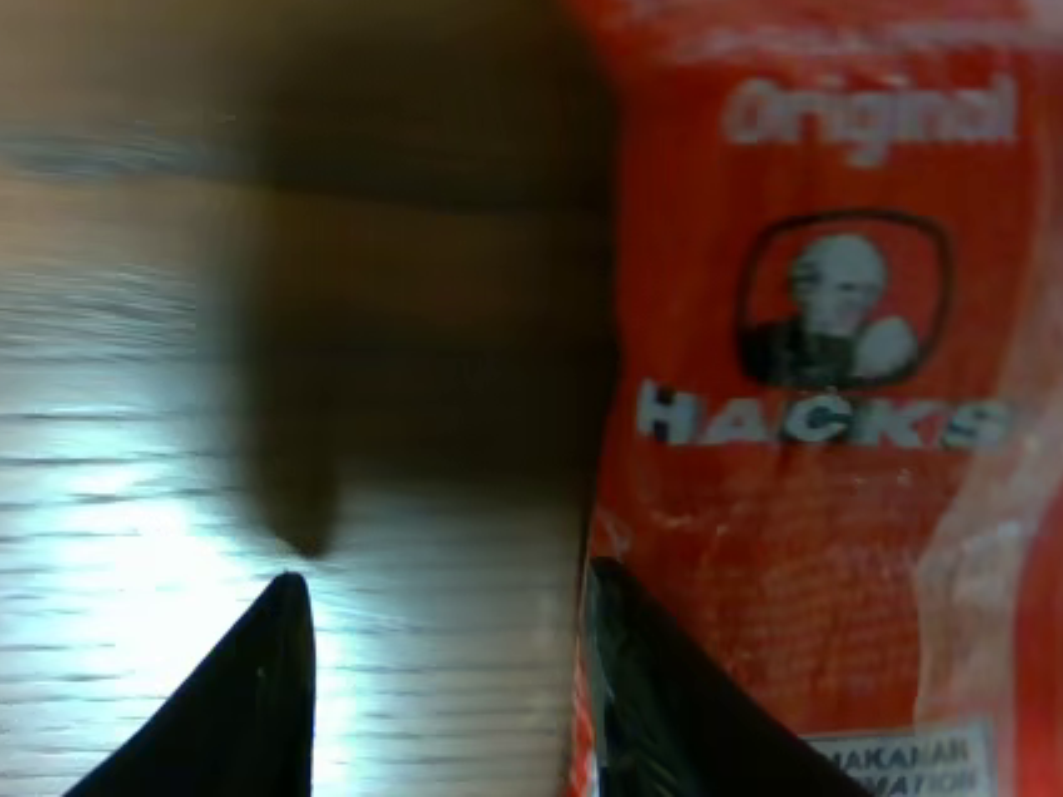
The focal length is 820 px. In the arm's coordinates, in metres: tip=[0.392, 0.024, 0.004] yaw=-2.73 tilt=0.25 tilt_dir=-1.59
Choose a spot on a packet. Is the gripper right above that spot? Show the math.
Packet: pixel (918, 510)
Spot straight below the gripper: (416, 582)
Offset right in the picture ≈ 0.061 m
Offset up in the picture ≈ 0.014 m
Picture right, in the arm's axes = (cos(yaw), sin(yaw)) = (cos(-2.73), sin(-2.73)) = (-0.916, -0.400)
Picture up, in the arm's axes = (-sin(yaw), cos(yaw)) = (0.400, -0.916)
Move = offset right × picture right + offset up × picture up = 0.061 × (-0.916, -0.400) + 0.014 × (0.400, -0.916) = (-0.050, -0.037) m
New position = tip + move = (0.392, 0.024) + (-0.050, -0.037) = (0.342, -0.013) m
Length of the move = √((-0.050)² + (-0.037)²) = 0.062 m
Lined up (within 0.02 m)? 0.062 ≥ 0.02, so no
